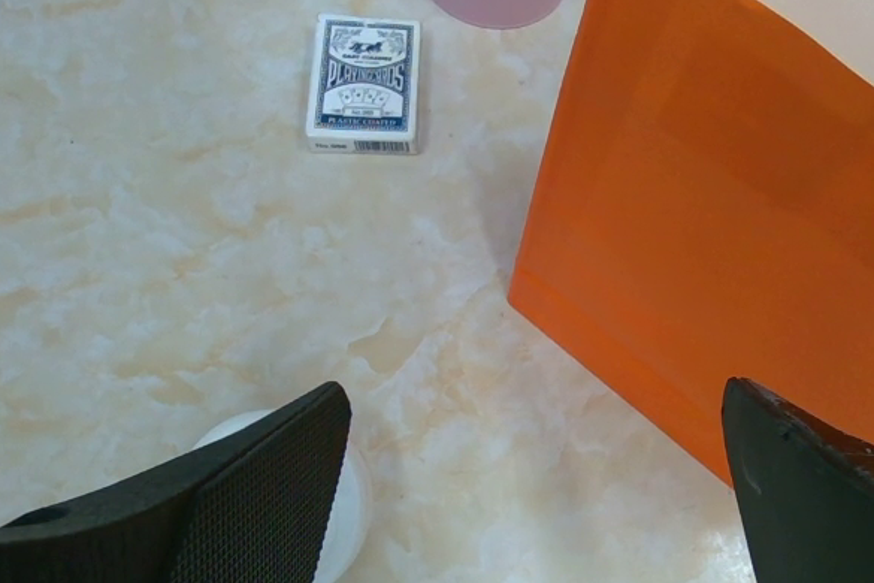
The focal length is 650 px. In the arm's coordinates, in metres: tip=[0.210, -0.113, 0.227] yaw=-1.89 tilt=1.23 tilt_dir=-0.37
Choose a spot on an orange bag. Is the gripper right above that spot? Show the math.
Orange bag: at (777, 239)
Spot straight below the gripper: (487, 484)
Offset right in the image ~ 0.068 m
Offset up in the image ~ 0.046 m
Image right, in the arm's axes = (cos(yaw), sin(yaw)) = (cos(-1.89), sin(-1.89)) = (-0.314, -0.949)
Image up, in the arm's axes = (-sin(yaw), cos(yaw)) = (0.949, -0.314)
Move = offset right * image right + offset up * image up = 0.068 * (-0.314, -0.949) + 0.046 * (0.949, -0.314) = (0.022, -0.079) m
Goal = tip + move = (0.210, -0.113) + (0.022, -0.079) = (0.232, -0.192) m
Length of the move = sqrt(0.022**2 + (-0.079)**2) = 0.082 m
Lined up (within 0.02 m)? 0.082 >= 0.02, so no
